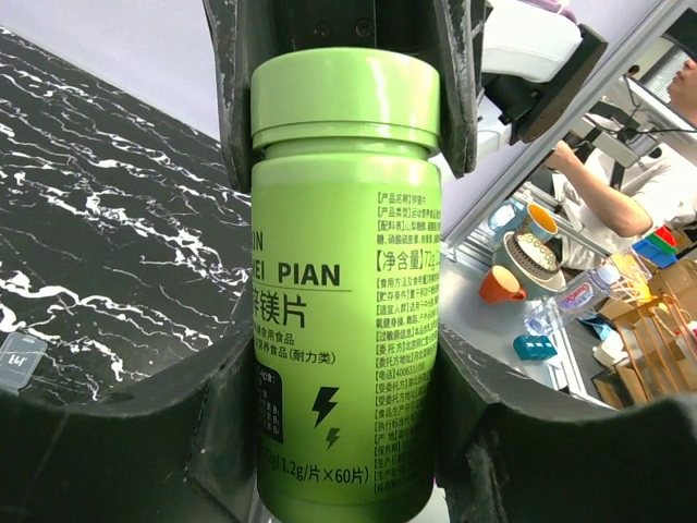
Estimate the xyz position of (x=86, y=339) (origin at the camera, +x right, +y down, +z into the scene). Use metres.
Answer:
(-0.253, 0.071, 0.404)

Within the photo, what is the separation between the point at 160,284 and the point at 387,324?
1.475ft

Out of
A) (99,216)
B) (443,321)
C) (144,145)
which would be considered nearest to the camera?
(99,216)

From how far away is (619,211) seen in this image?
3.878ft

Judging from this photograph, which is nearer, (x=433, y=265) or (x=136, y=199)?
(x=433, y=265)

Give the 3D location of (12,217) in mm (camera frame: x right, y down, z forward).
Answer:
(-360, -51, 447)

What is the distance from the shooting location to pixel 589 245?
129.3cm

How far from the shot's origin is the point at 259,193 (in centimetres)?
9.8

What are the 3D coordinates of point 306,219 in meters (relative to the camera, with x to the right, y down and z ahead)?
(-0.009, -0.010, 0.090)

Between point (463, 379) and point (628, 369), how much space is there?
282.6cm

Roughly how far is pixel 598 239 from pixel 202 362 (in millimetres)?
1445

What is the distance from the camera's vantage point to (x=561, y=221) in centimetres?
126.3

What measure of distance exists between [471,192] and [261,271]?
2.520 feet

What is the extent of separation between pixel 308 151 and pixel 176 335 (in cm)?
41.5

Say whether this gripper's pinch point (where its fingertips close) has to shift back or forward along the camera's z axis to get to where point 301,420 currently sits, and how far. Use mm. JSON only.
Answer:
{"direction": "back", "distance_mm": 49}

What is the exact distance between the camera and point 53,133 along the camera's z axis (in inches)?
21.67

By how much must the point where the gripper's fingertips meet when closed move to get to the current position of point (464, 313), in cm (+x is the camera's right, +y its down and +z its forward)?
(20.2, 6.4, 59.5)

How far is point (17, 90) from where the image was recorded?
1.866ft

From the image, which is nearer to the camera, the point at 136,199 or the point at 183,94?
the point at 136,199

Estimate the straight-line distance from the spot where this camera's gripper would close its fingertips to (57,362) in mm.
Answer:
355

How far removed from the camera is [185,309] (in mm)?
479

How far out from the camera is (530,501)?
0.207 ft

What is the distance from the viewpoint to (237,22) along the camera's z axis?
11.1 centimetres

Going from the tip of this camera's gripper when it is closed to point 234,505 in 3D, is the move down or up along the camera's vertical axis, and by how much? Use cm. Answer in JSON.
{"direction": "down", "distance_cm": 3.7}

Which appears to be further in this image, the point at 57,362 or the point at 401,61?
the point at 57,362

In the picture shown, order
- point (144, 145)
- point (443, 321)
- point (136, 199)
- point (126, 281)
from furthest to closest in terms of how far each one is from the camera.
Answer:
point (443, 321)
point (144, 145)
point (136, 199)
point (126, 281)
